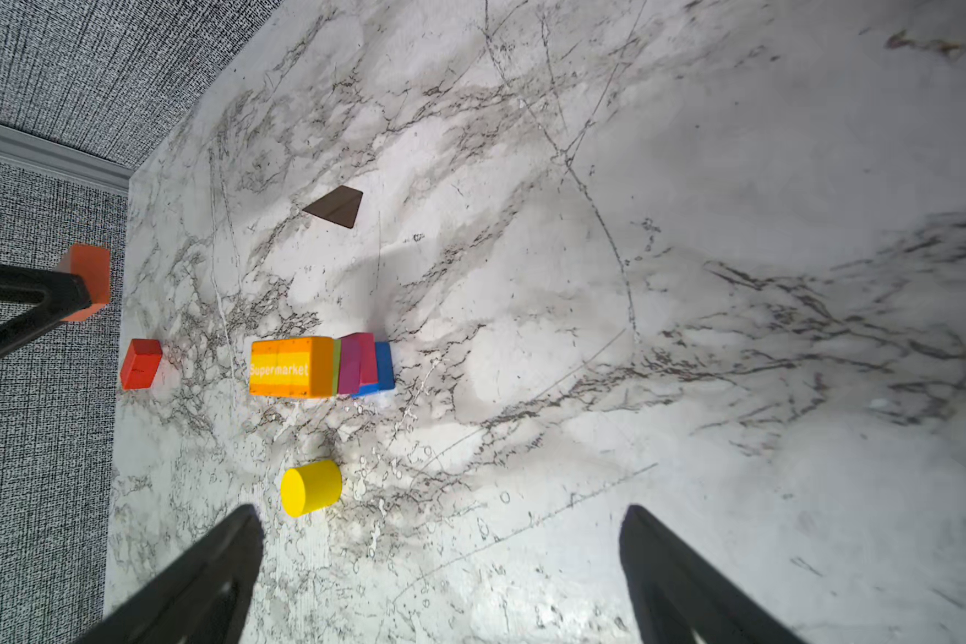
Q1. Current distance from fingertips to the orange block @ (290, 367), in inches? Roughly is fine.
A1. About 5 inches

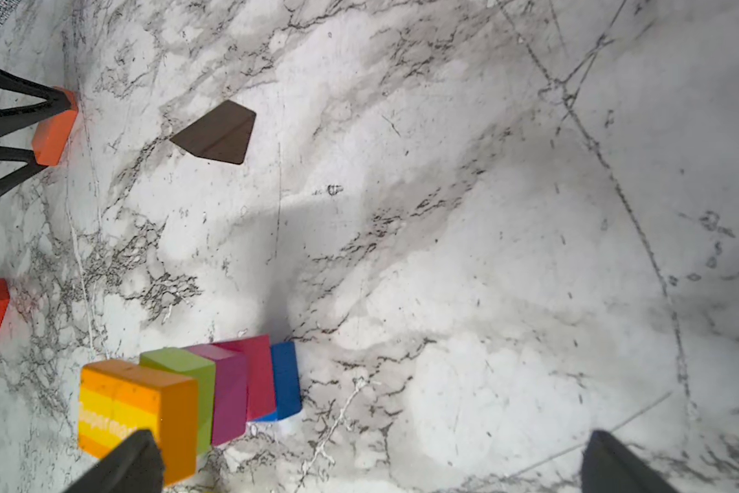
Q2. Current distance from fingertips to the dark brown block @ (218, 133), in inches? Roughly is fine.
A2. About 7 inches

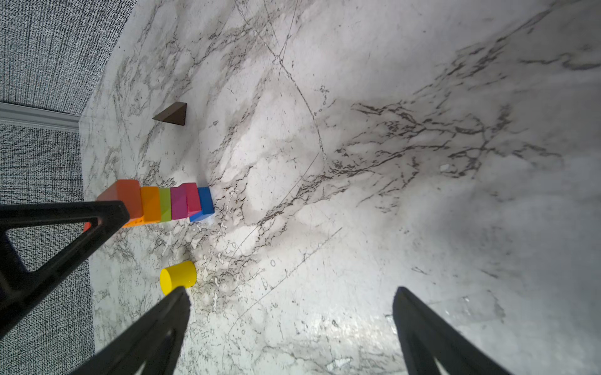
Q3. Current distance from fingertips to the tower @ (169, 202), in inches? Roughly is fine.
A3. About 6 inches

